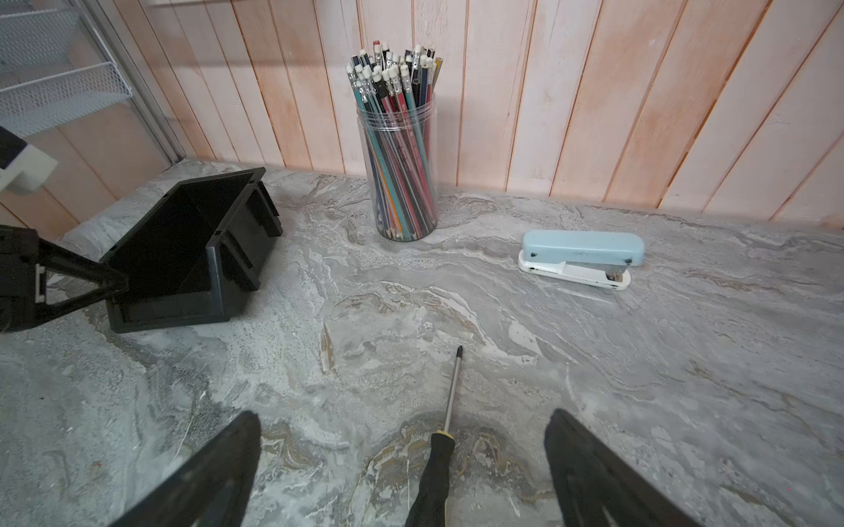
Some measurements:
Input: If this photo were flipped left-to-right, would the screwdriver near (439, 444) appear to the left or right of the pale blue stapler near (580, 258)?
[1] left
[2] right
Output: 2
Input: In the camera image, is it false that the screwdriver near (439, 444) isn't on the pale blue stapler near (580, 258)'s left?
[1] no
[2] yes
Output: 2
